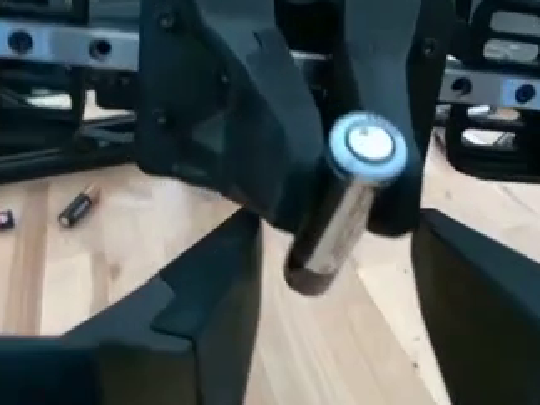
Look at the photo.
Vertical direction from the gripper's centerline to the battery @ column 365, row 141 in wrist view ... Up
